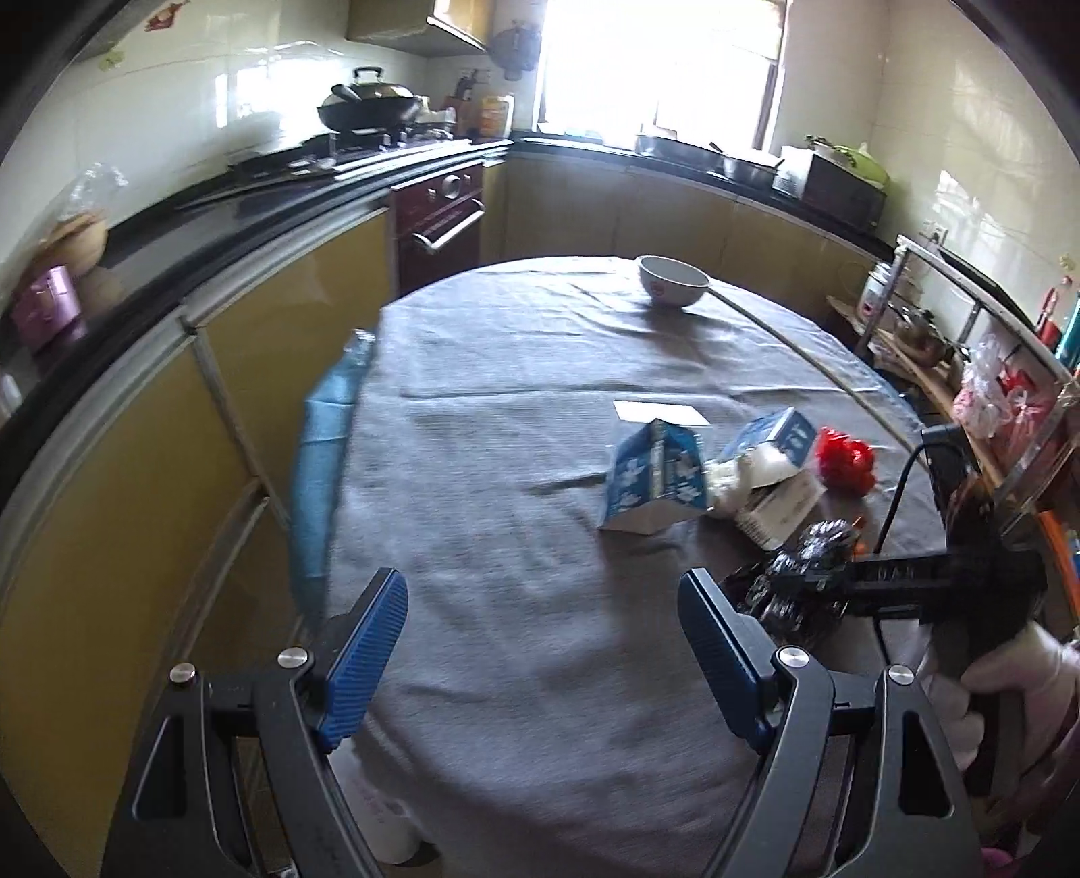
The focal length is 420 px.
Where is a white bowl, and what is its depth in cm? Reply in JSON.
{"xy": [676, 285], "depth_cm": 51.7}
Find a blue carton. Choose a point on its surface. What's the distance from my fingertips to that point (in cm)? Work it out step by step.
Where the fingertips would meet: at (538, 572), depth ≈ 13.1 cm
Blue carton: at (654, 477), depth ≈ 26.7 cm
Ahead = object depth - fingertip depth = 26.7 - 13.1 = 13.6 cm
Right of the fingertips ≈ 7.6 cm
Down from the fingertips ≈ -2.6 cm
Total distance = sqrt(ahead^2 + right^2 + down^2) = sqrt(13.6^2 + 7.6^2 + (-2.6)^2) = 15.8 cm
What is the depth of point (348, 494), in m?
0.284
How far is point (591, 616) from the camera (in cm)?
24.8
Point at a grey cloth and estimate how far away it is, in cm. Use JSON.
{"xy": [545, 727], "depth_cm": 19.7}
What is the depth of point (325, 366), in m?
0.509
